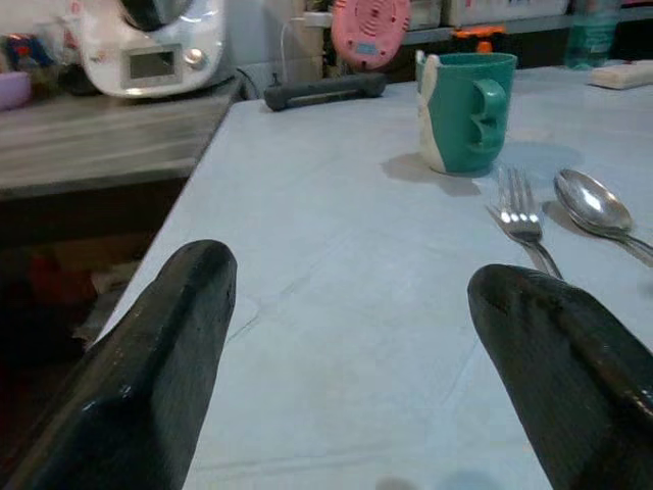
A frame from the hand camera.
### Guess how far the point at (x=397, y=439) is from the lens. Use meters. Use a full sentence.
The point at (x=397, y=439) has a depth from the camera of 0.163 m.

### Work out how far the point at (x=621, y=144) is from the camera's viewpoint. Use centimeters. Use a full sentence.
The range from the camera to the point at (x=621, y=144) is 40.9 cm.

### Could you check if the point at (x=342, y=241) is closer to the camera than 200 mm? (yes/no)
No.

